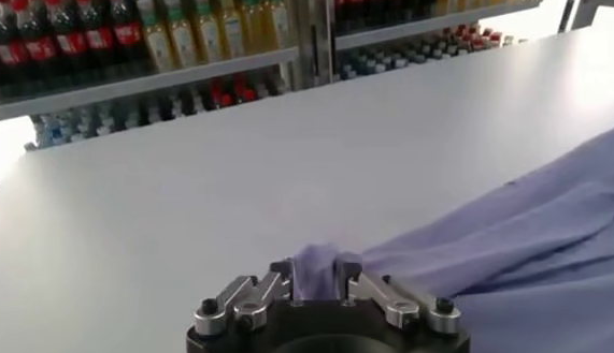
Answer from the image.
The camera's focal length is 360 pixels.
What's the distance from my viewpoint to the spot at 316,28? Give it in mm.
approx. 1007 mm
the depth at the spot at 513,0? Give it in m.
approx. 1.319 m
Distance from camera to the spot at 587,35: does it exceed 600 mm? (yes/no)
yes
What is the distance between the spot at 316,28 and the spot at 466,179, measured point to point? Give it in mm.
approx. 757 mm
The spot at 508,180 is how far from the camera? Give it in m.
approx. 0.389 m
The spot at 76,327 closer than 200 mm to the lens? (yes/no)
no
